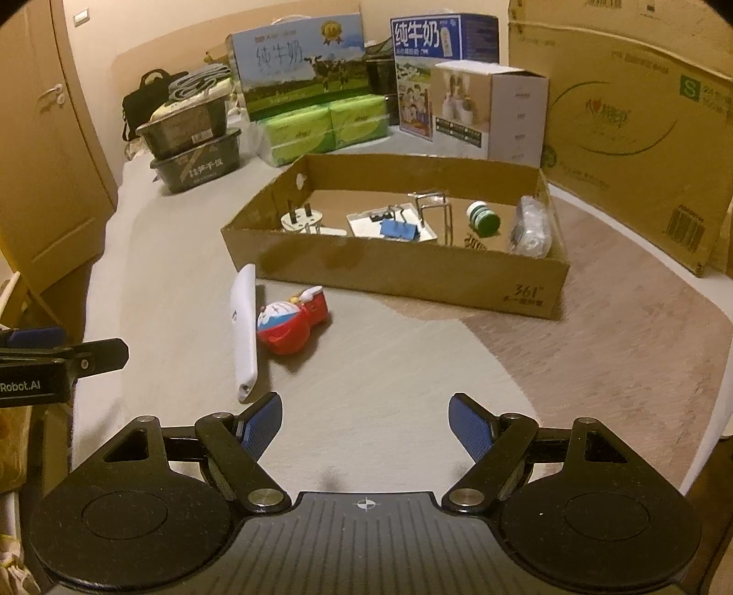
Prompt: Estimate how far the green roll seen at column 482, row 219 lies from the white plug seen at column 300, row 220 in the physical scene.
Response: Roughly 22 cm in a straight line.

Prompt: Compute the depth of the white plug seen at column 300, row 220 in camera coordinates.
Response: Somewhere near 40 cm.

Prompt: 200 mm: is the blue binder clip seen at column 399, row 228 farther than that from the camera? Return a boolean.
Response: True

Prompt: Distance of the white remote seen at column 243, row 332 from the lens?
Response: Roughly 28 cm.

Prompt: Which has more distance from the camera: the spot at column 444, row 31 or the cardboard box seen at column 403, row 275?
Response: The spot at column 444, row 31, by depth.

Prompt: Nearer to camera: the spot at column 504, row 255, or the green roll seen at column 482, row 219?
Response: I'd say the spot at column 504, row 255.

